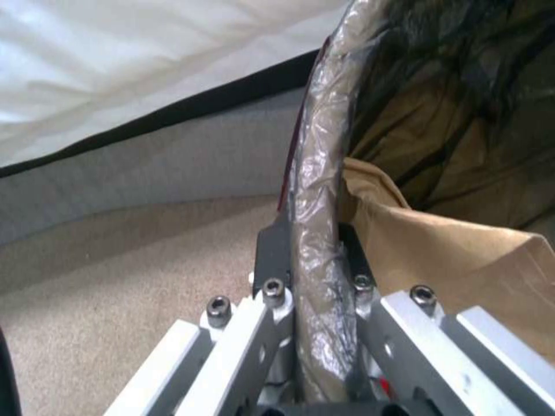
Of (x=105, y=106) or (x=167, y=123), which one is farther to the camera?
(x=167, y=123)

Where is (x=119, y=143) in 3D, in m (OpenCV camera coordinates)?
(-0.263, -0.086, 0.472)

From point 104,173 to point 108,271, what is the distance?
5.78 inches

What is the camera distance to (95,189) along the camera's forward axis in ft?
1.766

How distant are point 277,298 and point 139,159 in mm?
474

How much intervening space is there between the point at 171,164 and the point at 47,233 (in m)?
0.320

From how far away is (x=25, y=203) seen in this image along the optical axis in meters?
0.532

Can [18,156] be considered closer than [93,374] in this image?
Yes

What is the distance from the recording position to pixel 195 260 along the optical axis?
55.3cm

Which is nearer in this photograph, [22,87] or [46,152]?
[22,87]

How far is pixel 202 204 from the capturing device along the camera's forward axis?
59.5 centimetres

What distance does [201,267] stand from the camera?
0.545 m

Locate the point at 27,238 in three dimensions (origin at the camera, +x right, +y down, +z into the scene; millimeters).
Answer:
(-526, 43, 591)

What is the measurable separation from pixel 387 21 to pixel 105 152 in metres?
0.491

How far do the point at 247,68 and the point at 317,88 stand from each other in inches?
9.46

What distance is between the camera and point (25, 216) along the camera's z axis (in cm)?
55.7

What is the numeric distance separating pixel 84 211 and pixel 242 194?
331 mm

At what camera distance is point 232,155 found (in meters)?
0.509

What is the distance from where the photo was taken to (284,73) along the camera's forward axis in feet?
1.303

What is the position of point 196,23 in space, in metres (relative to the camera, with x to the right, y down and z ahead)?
(-0.078, -0.140, 0.278)

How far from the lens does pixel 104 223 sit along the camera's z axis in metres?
0.594

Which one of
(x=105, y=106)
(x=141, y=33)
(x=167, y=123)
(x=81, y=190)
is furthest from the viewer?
(x=81, y=190)

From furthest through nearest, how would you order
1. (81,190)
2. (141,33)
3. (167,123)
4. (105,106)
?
(81,190)
(167,123)
(105,106)
(141,33)
